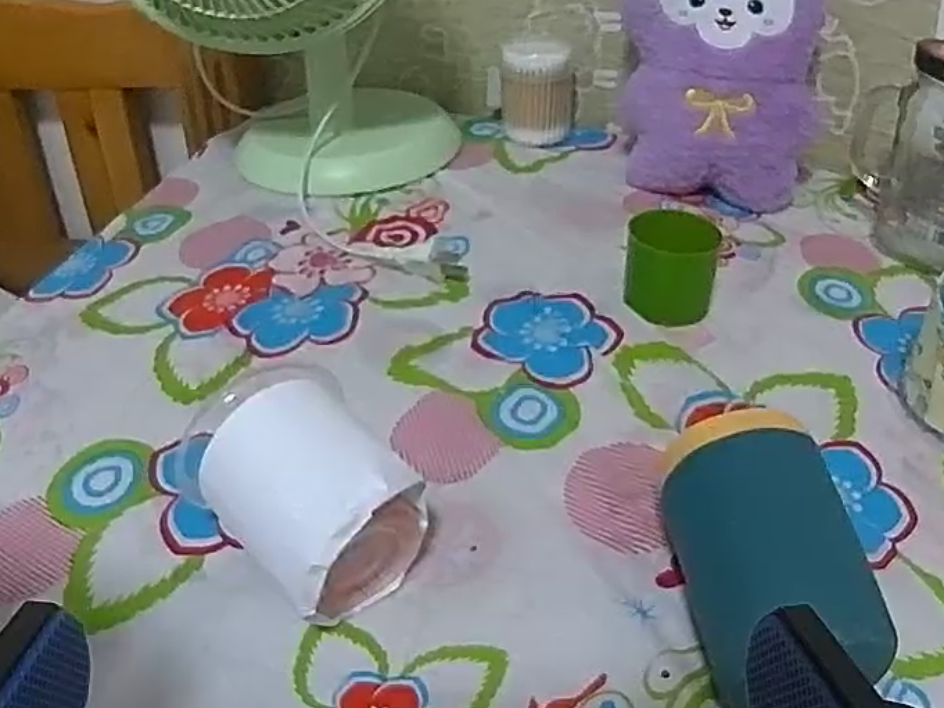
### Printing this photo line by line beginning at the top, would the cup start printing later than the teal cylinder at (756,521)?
no

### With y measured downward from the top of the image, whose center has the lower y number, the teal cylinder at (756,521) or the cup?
the cup

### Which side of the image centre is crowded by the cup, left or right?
right

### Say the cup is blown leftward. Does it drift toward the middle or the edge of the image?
the middle

